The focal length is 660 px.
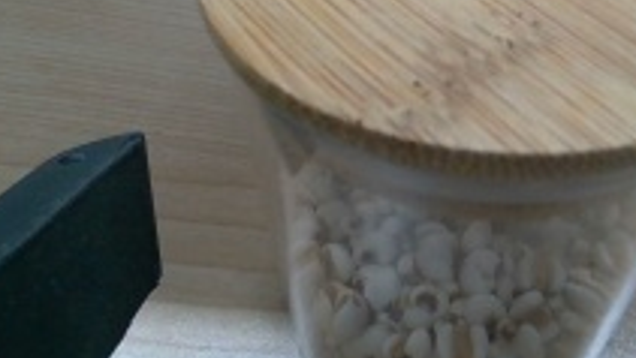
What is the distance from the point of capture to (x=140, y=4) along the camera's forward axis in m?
0.279

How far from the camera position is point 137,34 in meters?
0.267

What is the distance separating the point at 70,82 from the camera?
0.251m

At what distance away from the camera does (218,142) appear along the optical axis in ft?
0.744

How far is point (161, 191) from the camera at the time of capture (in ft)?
0.708

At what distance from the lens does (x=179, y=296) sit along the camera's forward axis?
0.629 feet

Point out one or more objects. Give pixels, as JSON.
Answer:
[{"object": "jar", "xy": [474, 314]}]

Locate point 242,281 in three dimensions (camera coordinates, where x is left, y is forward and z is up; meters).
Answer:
(0.020, 0.193, -0.029)

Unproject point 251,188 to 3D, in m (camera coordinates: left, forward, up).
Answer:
(0.020, 0.213, -0.002)

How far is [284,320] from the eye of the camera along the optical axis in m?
0.184

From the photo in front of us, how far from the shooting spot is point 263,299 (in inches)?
7.43

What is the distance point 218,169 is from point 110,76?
66mm

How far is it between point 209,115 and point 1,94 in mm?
78
